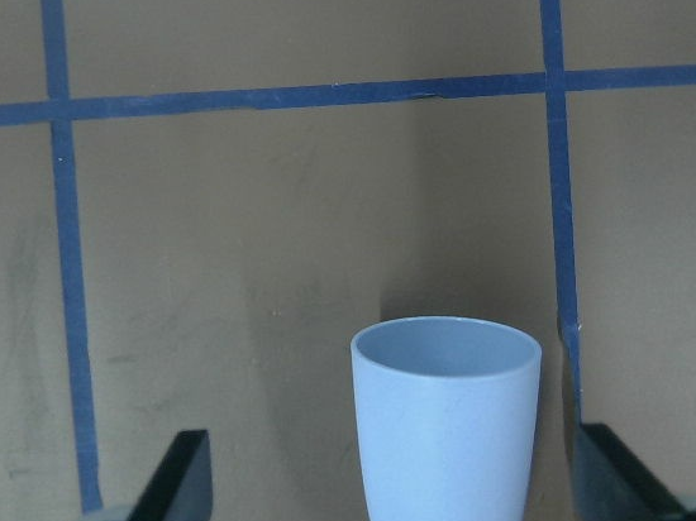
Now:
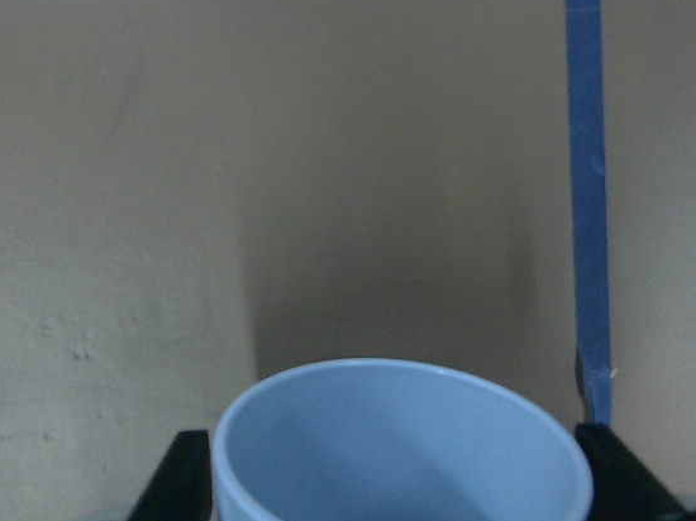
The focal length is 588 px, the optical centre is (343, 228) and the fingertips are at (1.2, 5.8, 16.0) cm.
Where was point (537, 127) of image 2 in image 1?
[532, 184]
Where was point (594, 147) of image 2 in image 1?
[564, 195]
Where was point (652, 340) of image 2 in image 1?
[601, 308]
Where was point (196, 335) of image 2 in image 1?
[339, 302]
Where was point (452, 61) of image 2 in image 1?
[485, 149]
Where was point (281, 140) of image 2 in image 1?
[392, 191]
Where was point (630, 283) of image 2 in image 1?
[588, 274]
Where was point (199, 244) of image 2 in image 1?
[343, 249]
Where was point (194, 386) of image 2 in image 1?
[336, 332]
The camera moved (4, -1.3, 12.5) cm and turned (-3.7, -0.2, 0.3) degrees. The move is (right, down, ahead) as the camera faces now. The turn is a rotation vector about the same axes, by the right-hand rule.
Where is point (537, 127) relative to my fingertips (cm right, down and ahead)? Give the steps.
Match in image 1: (532, 184)
Lens distortion: small, but there's too little parallax to triangulate reliably
Estimated depth ≈ 16.3 cm
Right of the camera = (x − centre x) × depth ÷ focal length = (537 − 343) × 16.3 ÷ 588 = 5.4 cm
Down from the camera = (y − centre y) × depth ÷ focal length = (127 − 228) × 16.3 ÷ 588 = -2.8 cm
From the fingertips = (right, down, depth) − fingertips = (5.4, -2.8, 16.3) − (1.2, 5.8, 16.0) = (4.2, -8.6, 0.3) cm
If I closed now, would that point be between the fingertips? no
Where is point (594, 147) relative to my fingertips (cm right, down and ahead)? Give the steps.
Match in image 1: (564, 195)
Lens distortion: small
With the camera's turn undone = (564, 195) rotated by (3.7, 0.2, -0.3) degrees = (567, 155)
Shift in x = 567 − 594 = -27 px
Pixels from centre = 567 − 343 = 224 px
Depth = (focal length × move right − pixels from centre × move ahead) ÷ shift = (588 × 4 − 224 × 12.5) ÷ (-27) = (2352 − 2800) ÷ (-27) = -448 ÷ (-27) = 16.6 cm
Right of the camera = (x − centre x) × depth ÷ focal length = (594 − 343) × 16.6 ÷ 588 = 7.1 cm
Down from the camera = (y − centre y) × depth ÷ focal length = (147 − 228) × 16.6 ÷ 588 = -2.3 cm
From the fingertips = (right, down, depth) − fingertips = (7.1, -2.3, 16.6) − (1.2, 5.8, 16.0) = (5.9, -8.1, 0.6) cm
If I closed now, would that point be between the fingertips? no
